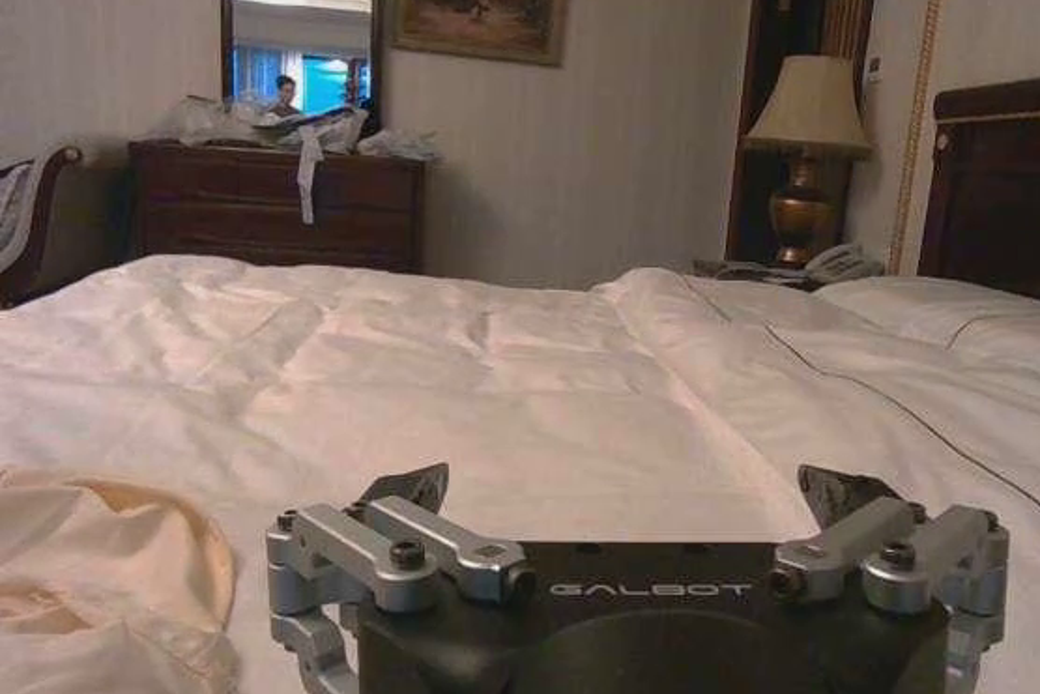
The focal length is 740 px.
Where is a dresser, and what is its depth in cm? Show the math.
Position in the image: (210, 201)
Endpoints: (137, 198), (421, 216)
Span in the image = sqrt((421 - 137)^2 + (216 - 198)^2) = 285 px
True span: about 114.9 cm
Depth = focal length * true span / span in the image = 740 * 114.9 / 285 = 298.3 cm
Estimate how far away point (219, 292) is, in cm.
144.5
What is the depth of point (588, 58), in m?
3.68
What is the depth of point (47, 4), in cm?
323.1
